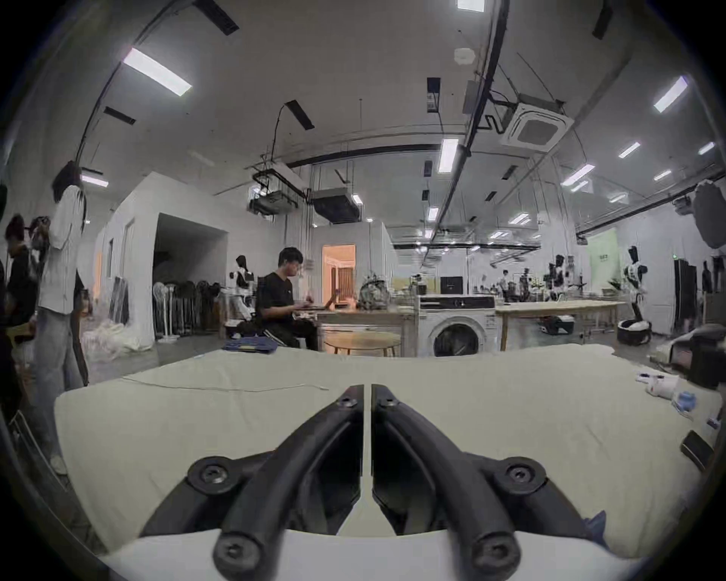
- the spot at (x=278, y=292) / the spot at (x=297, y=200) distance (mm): 5329
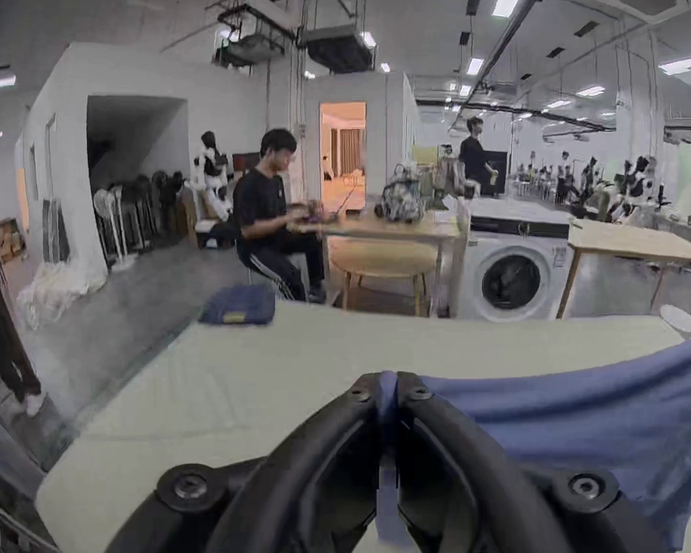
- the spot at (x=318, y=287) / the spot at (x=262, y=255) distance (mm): 654
